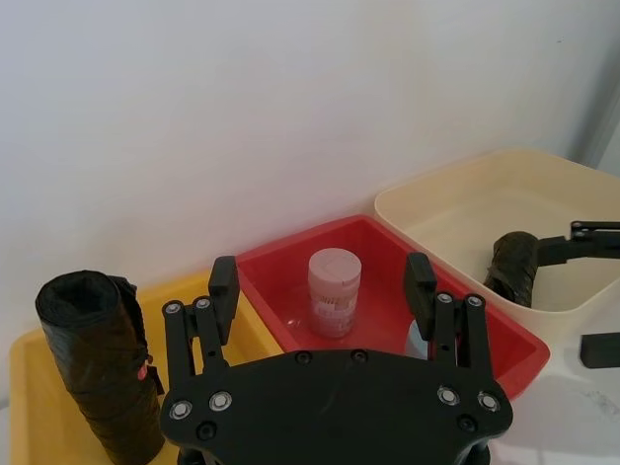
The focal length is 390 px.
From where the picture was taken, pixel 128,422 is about 25 centimetres away.
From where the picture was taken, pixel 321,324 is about 38 centimetres away.
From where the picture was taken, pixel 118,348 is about 22 centimetres away.
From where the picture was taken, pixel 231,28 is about 30 centimetres away.
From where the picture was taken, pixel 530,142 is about 69 centimetres away.
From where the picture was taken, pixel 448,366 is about 11 centimetres away.
